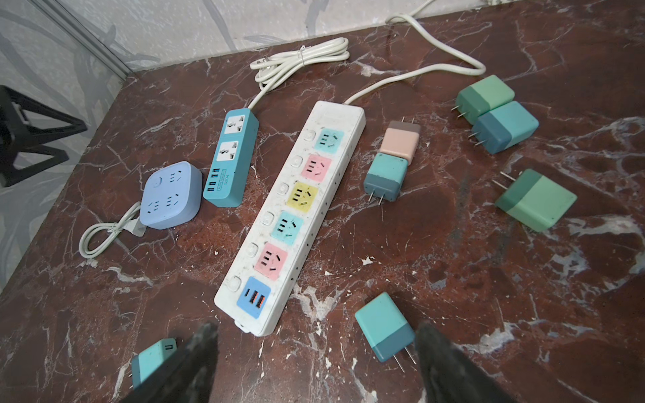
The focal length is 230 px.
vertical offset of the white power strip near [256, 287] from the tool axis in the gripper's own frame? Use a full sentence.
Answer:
The gripper's vertical error to the white power strip near [256, 287], expressed in its own frame, is 12 cm down.
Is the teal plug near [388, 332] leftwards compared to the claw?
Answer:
no
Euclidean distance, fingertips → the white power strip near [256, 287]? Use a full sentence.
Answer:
The separation between the fingertips and the white power strip measures 19 cm.
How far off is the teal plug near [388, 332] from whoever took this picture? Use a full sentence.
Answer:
From where the picture was taken, the teal plug near [388, 332] is about 22 cm away.
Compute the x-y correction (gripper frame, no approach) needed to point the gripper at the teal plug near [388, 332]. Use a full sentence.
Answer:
To line the gripper up with the teal plug near [388, 332] in its own frame, it should move 7 cm right and 11 cm down.
